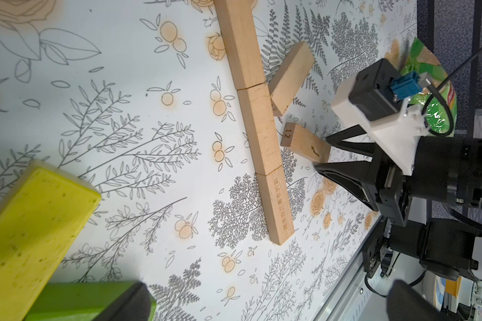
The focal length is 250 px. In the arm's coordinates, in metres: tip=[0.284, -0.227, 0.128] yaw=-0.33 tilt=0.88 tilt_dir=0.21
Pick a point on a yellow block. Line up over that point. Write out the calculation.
Yellow block: at (13, 243)
Spot straight below the gripper: (153, 224)
Offset right in the image: about -0.068 m
Offset up in the image: about 0.016 m (measured in the arm's xy plane; from this camera angle, the point appears below the landing spot)
Image right, in the arm's axes = (cos(yaw), sin(yaw)) = (cos(-0.33), sin(-0.33)) = (0.946, -0.324)
Image up, in the arm's axes = (-sin(yaw), cos(yaw)) = (0.324, 0.946)
Move = offset right * image right + offset up * image up = -0.068 * (0.946, -0.324) + 0.016 * (0.324, 0.946) = (-0.059, 0.037) m
Goal = tip + move = (0.284, -0.227) + (-0.059, 0.037) = (0.225, -0.190) m
Distance to move = sqrt((-0.059)^2 + 0.037^2) = 0.070 m
Lined up before moving (within 0.02 m)? 0.070 >= 0.02, so no
